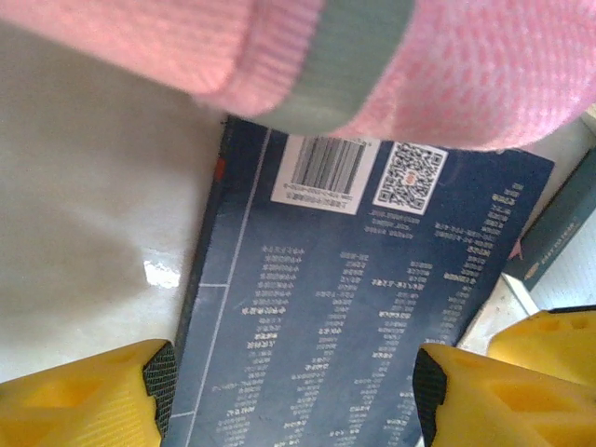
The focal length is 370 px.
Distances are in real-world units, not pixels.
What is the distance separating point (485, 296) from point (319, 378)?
3.68 inches

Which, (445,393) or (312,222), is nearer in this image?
(445,393)

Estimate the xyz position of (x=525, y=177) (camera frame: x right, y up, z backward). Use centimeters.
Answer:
(10.2, 2.2, -15.9)

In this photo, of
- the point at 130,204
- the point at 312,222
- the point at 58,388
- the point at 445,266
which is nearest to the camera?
the point at 58,388

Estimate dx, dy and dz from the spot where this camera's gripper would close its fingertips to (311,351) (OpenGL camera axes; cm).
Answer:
(0.7, -1.4, -4.8)

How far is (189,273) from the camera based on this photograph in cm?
11.5

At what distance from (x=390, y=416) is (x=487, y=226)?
105 mm

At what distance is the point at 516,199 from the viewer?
162mm

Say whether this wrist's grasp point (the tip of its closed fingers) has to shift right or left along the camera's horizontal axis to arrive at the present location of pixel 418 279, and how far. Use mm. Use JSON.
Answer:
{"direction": "right", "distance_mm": 52}

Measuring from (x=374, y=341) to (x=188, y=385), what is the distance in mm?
78

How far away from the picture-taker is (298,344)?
13.7 centimetres

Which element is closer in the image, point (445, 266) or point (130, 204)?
point (130, 204)

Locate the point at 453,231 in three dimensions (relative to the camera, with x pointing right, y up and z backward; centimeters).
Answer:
(6.7, -0.2, -15.2)

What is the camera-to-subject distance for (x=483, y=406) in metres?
0.063

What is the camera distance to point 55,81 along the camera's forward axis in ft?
0.267

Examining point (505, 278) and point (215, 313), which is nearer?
point (215, 313)

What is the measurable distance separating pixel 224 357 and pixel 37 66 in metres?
0.097

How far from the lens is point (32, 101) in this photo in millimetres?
81

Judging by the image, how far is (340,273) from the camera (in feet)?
0.437

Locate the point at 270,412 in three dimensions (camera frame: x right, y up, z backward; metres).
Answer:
(-0.008, -0.073, -0.144)

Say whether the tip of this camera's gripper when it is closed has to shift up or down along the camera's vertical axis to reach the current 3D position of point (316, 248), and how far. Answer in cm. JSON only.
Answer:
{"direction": "up", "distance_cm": 2.7}

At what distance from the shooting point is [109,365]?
0.076 m

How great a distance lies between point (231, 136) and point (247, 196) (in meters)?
0.018

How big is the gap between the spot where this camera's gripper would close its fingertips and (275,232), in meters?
0.039

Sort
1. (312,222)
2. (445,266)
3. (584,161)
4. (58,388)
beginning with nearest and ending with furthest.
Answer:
(58,388) < (312,222) < (445,266) < (584,161)

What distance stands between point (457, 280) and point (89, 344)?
0.482ft

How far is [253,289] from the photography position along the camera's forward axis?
0.392ft
